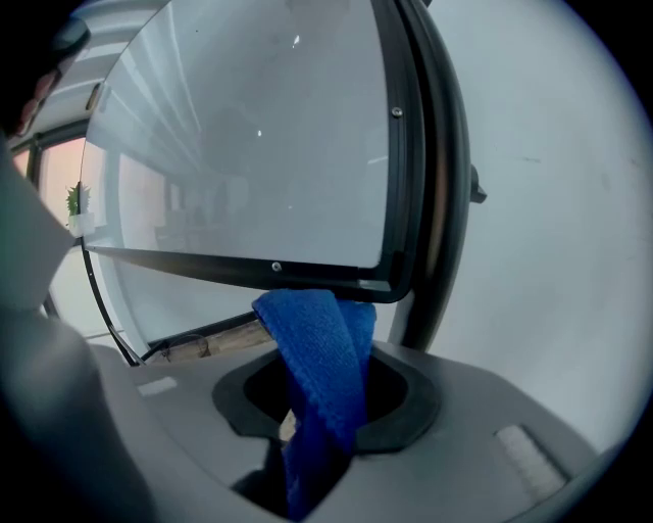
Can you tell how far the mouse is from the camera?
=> I'd need a view that shows the mouse, and this one doesn't.
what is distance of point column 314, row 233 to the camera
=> approximately 93 millimeters
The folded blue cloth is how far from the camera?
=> approximately 71 millimeters
